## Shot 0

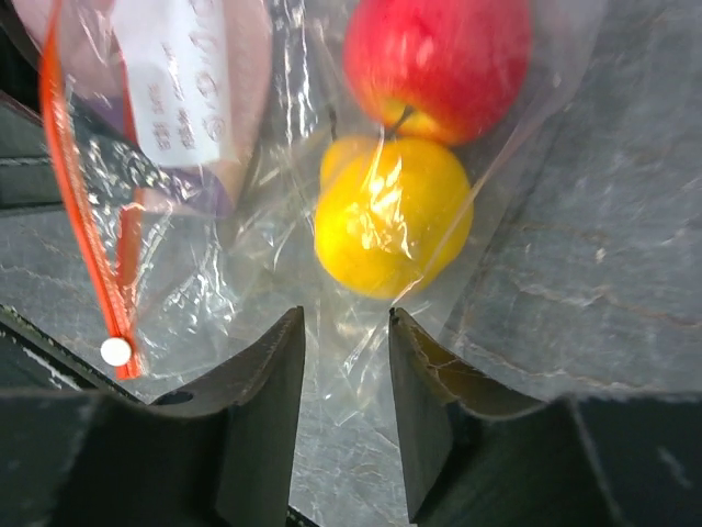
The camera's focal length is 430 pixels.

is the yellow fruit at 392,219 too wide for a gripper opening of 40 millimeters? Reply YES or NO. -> YES
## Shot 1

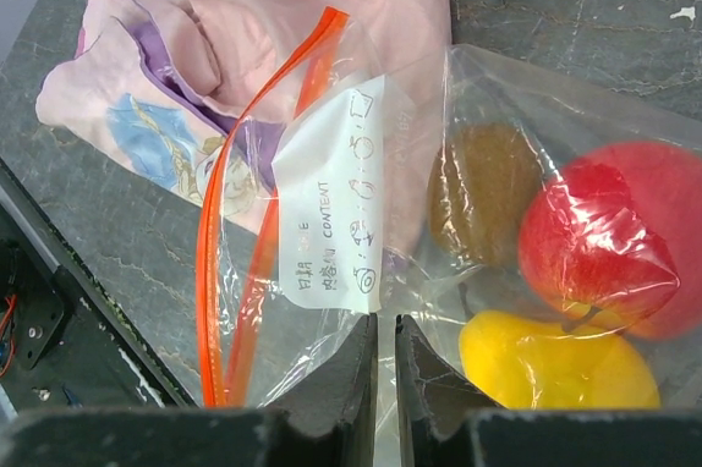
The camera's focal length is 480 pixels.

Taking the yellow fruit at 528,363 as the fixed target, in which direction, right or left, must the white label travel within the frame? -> right
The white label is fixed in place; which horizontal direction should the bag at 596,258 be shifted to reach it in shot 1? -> left
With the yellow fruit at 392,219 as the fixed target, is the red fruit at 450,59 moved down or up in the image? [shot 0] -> down
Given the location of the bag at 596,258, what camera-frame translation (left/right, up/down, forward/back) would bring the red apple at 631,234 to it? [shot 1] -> left by 9 millimeters / down by 8 millimeters / forward by 6 millimeters
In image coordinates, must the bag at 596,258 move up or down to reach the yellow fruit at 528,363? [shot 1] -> down
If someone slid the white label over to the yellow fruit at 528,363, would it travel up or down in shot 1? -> down
